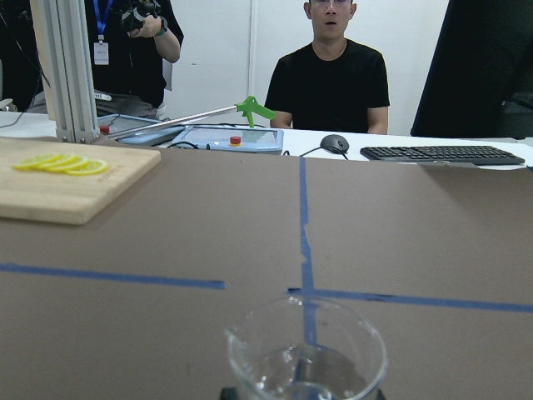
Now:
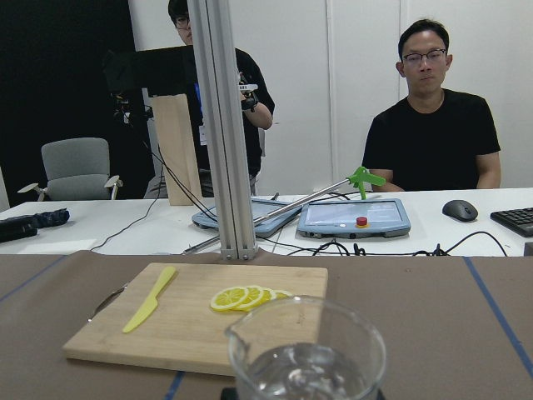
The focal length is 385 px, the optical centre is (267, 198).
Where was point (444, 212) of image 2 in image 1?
[321, 145]
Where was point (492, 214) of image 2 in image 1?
[362, 149]
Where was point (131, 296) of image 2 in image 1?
out of view
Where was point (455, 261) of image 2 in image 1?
[291, 159]
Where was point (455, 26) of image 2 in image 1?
out of view
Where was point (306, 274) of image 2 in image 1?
[135, 153]
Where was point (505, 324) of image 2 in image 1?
[304, 197]
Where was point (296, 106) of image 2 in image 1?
[215, 48]
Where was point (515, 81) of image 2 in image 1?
[424, 52]
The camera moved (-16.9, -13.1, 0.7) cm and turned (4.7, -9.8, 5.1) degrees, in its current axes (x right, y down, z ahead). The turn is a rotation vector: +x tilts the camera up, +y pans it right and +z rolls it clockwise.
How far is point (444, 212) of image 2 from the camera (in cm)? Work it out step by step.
In image 1: (321, 145)
Lens distortion: small
Without the rotation = (321, 145) rotated by (-4.7, 9.8, -5.1) degrees = (386, 168)
Disparity in x = 386 − 444 = -58 px
Pixels from centre = 386 − 267 = 119 px
Depth = (focal length × move right − pixels from centre × move ahead) / disparity = (385 × (-16.9) − 119 × 0.7) / (-58) = (-6506.5 − 83.3) / (-58) = -6589.8 / (-58) = 113.6 cm
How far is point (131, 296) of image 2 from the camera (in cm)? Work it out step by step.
In image 1: out of view, so can't triangulate
Depth ≈ 61.5 cm
